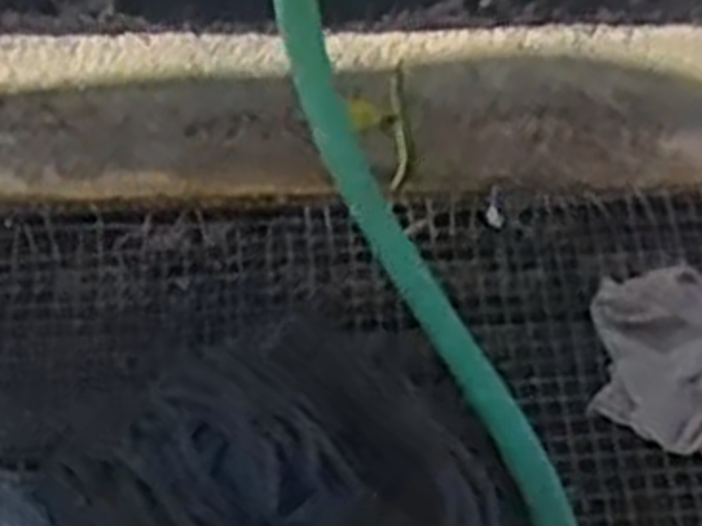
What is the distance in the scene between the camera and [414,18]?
87.1 centimetres

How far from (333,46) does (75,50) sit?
0.516 feet

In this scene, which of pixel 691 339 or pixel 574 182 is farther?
pixel 574 182

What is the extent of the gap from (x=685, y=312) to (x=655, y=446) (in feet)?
0.234

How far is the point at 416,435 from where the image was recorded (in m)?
0.693

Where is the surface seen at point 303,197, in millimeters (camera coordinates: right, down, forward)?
(-28, -38, 833)

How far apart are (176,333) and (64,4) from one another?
21.3 centimetres

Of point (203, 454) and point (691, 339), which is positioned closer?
point (203, 454)

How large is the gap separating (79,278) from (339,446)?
206 mm

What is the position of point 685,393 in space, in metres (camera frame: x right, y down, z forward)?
(0.173, 0.068, 0.755)

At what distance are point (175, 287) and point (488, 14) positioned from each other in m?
0.262

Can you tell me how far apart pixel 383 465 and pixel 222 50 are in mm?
309

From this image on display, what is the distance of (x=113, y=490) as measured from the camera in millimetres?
625

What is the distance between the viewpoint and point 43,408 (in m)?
0.716

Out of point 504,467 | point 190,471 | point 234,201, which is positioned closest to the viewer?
point 190,471

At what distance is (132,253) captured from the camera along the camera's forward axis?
800mm

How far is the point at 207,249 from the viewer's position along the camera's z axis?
2.651 ft

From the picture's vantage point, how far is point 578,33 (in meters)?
0.895

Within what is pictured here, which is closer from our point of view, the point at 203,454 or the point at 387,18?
the point at 203,454

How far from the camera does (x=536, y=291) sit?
81.3cm

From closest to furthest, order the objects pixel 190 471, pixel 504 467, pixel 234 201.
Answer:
pixel 190 471, pixel 504 467, pixel 234 201

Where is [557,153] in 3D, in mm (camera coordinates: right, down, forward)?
(124, -65, 874)

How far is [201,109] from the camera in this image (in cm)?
85.0
